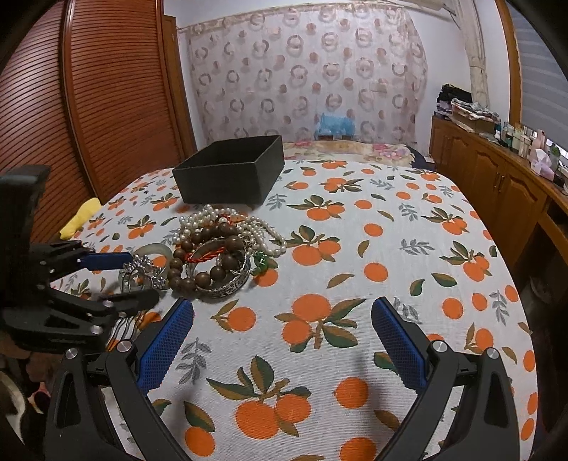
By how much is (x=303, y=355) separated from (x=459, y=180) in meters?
1.832

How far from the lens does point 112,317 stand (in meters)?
0.108

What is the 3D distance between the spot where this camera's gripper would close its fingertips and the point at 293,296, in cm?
3.7

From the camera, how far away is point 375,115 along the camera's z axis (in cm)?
167.8

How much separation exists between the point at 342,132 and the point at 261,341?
6.441ft

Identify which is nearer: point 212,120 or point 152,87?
point 152,87

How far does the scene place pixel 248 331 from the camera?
0.478 feet

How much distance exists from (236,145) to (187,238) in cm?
20.2

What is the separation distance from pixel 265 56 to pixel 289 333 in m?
2.254

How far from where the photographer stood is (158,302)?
0.553ft

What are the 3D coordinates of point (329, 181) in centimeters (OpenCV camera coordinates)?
(6.8, -8.3, 30.3)

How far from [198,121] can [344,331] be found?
2546 mm

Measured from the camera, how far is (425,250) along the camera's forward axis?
0.598ft

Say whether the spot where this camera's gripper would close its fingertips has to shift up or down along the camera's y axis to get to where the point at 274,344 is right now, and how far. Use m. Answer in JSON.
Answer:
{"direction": "down", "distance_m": 0.034}

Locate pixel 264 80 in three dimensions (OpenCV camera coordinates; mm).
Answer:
(-174, -1515, 1680)

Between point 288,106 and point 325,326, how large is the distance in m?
2.150

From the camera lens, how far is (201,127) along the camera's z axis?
82.38 inches

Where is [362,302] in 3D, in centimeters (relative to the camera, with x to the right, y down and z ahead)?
(6.0, 4.7, 15.2)

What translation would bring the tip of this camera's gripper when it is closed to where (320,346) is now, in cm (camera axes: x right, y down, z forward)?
(2.4, 3.4, 0.2)

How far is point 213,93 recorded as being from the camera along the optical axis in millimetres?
1816

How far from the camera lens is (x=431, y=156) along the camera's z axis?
67.20 inches

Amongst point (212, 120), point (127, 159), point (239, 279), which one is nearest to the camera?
point (239, 279)

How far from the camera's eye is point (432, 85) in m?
1.309

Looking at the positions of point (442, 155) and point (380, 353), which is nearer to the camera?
point (380, 353)

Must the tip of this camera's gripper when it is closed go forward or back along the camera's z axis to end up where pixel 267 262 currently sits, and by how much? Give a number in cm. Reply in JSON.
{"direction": "forward", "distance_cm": 5.5}

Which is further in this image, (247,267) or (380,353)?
(247,267)

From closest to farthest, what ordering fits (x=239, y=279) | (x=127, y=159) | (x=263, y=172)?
(x=239, y=279), (x=263, y=172), (x=127, y=159)
